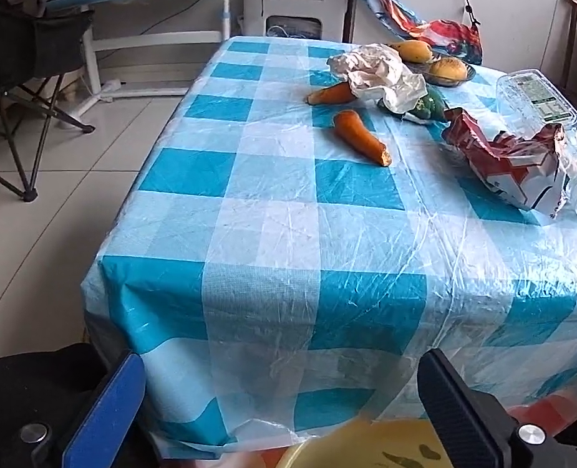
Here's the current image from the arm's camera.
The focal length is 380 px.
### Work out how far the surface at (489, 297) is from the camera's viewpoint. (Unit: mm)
181

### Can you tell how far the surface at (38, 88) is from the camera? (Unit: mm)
1156

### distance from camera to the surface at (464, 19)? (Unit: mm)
1121

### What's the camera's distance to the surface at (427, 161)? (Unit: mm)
284

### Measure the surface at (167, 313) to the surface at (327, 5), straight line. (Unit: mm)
1296

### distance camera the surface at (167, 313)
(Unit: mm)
185

